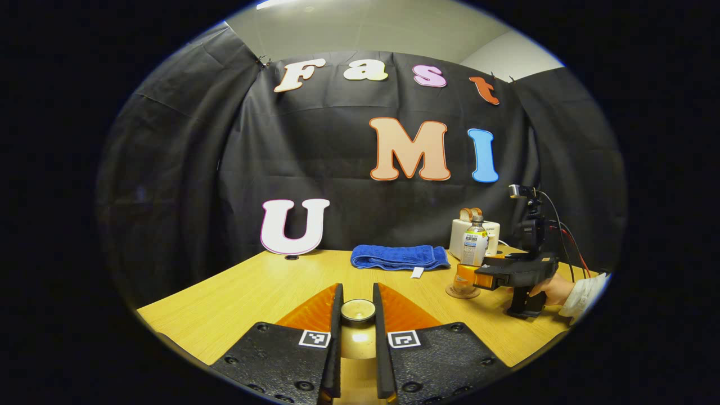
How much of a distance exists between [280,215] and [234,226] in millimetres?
222

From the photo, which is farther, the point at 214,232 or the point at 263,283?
the point at 214,232

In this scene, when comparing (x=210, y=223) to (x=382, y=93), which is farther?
(x=382, y=93)

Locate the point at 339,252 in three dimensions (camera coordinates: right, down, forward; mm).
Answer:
(-77, 217, 690)

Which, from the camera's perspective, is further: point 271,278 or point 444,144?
point 444,144

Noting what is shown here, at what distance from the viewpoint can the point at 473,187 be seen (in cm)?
68.1

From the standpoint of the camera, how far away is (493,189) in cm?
66.1

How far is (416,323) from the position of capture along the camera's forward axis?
0.272ft

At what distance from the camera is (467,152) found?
679 millimetres

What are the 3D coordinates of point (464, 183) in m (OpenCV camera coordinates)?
(0.463, -0.105, 0.685)

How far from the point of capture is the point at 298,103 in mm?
748

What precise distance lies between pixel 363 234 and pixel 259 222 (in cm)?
46.3

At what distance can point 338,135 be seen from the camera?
0.731 meters

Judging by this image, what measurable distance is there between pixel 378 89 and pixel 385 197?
2.003 feet

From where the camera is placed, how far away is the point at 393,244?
2.396 feet

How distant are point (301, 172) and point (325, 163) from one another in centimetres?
12.0

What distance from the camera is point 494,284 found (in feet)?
0.617
